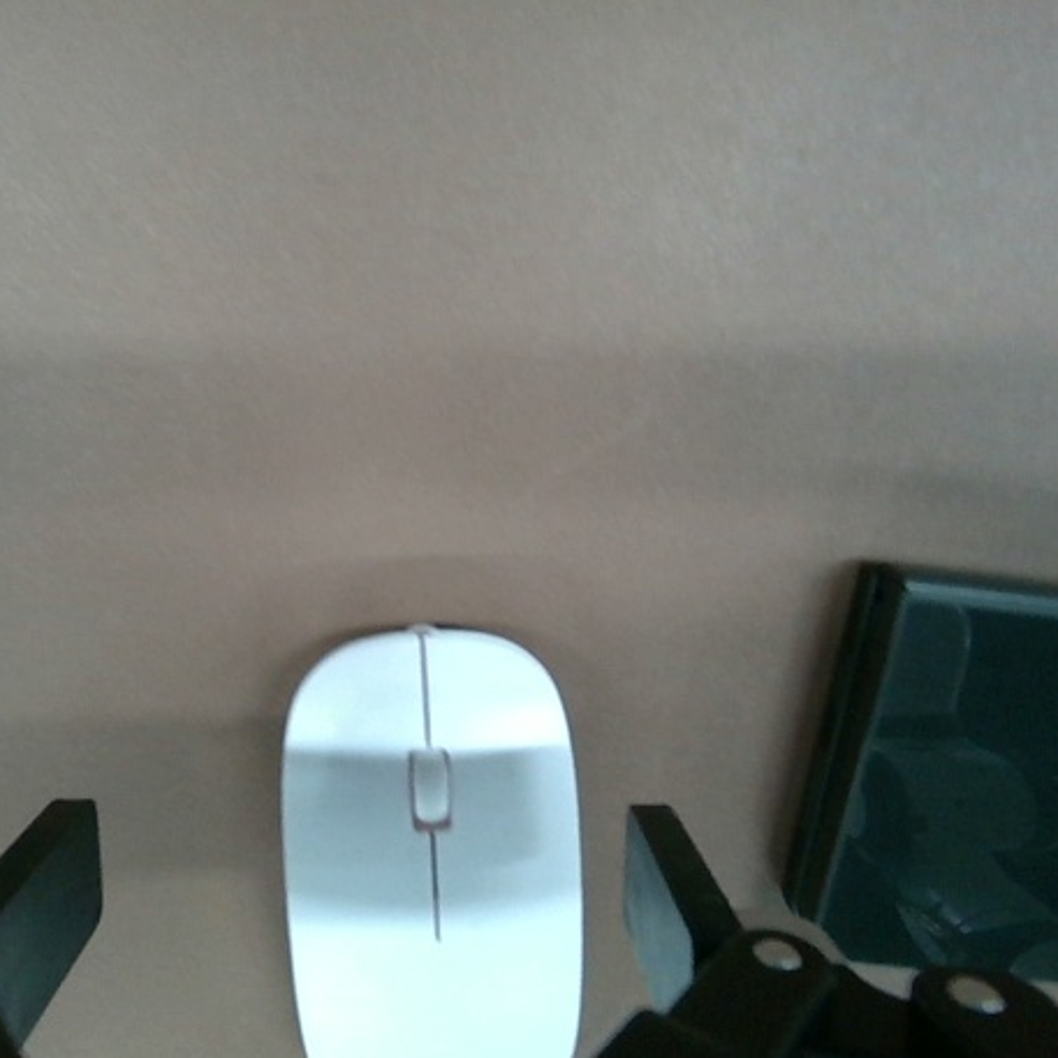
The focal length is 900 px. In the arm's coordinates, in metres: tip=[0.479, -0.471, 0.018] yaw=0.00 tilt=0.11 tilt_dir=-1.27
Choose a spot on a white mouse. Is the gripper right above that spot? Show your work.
White mouse: at (434, 880)
Spot straight below the gripper: (363, 847)
Gap right in the picture ~ 0.013 m
Gap up in the picture ~ -0.006 m
Picture right, in the arm's axes = (cos(yaw), sin(yaw)) = (cos(0.00), sin(0.00)) = (1.000, 0.000)
Picture up, in the arm's axes = (-sin(yaw), cos(yaw)) = (0.000, 1.000)
Move = gap right * picture right + gap up * picture up = 0.013 * (1.000, 0.000) + (-0.006) * (0.000, 1.000) = (0.013, -0.006) m
Goal = tip + move = (0.479, -0.471) + (0.013, -0.006) = (0.492, -0.477) m
Distance to move = sqrt(0.013**2 + (-0.006)**2) = 0.014 m
Lined up (within 0.02 m)? 0.014 < 0.02, so yes
